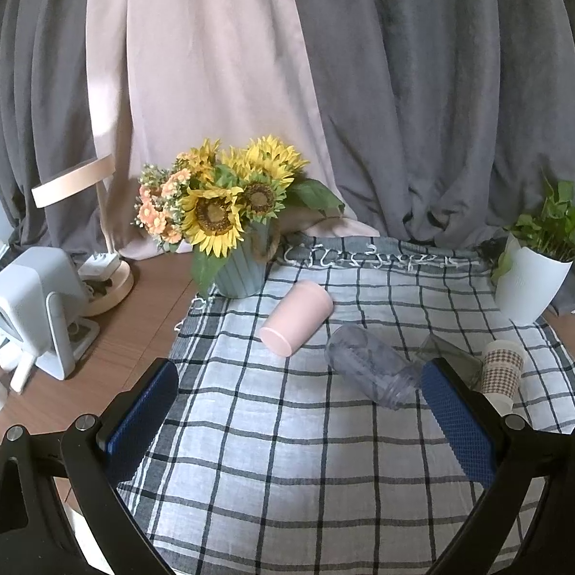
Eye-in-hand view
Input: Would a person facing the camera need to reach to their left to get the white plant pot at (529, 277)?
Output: Yes.
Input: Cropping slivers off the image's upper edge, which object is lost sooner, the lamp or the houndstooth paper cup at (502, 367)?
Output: The lamp.
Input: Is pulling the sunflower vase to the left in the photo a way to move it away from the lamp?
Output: No.
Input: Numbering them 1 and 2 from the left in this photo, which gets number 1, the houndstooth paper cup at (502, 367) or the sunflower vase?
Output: The sunflower vase.
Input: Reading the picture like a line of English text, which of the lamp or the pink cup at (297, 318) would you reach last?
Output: The pink cup.
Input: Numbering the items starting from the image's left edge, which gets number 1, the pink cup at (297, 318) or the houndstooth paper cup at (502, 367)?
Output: The pink cup.
